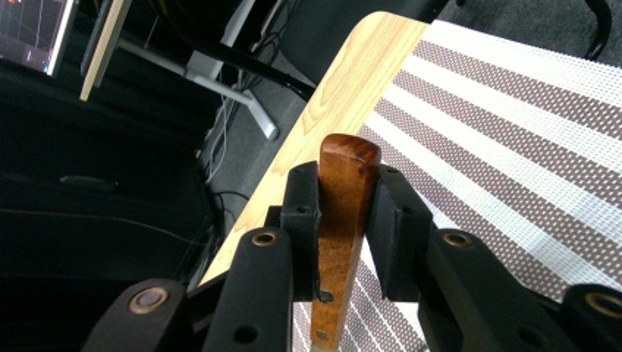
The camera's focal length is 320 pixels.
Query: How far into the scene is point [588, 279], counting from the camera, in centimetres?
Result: 12.2cm or so.
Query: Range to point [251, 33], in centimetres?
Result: About 191.5cm.
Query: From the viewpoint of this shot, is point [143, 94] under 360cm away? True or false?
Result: True.
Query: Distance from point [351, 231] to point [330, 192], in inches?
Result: Estimated: 0.5in.
